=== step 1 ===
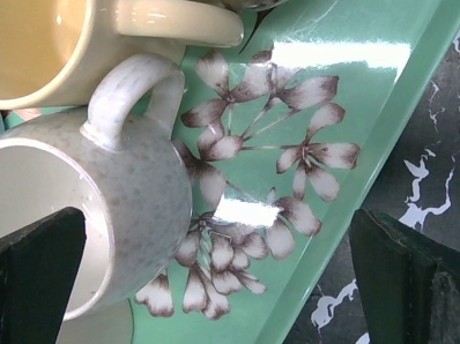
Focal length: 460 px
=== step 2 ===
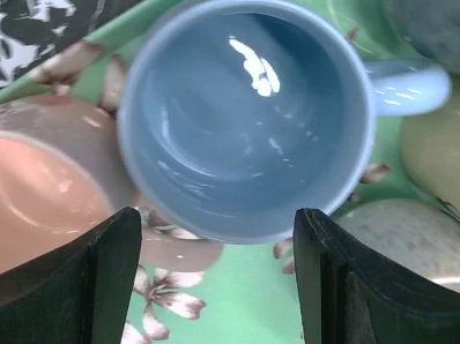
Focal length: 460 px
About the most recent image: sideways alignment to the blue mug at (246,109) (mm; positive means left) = -13
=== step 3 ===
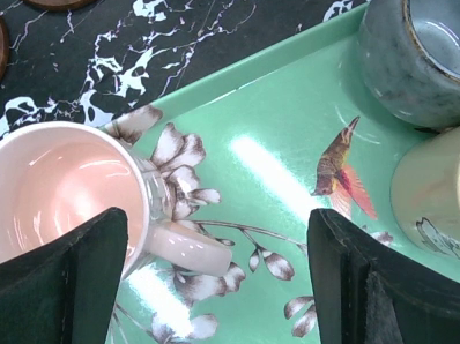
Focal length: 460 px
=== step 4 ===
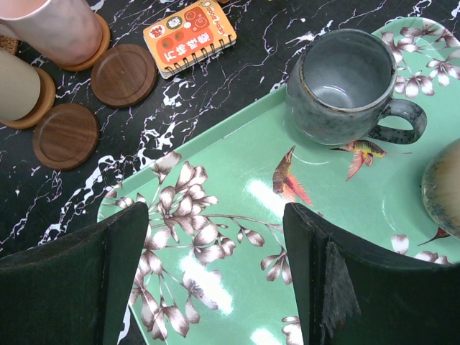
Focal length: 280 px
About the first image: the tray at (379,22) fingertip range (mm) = 136
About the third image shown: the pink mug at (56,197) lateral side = left
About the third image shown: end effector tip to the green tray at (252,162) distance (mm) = 152
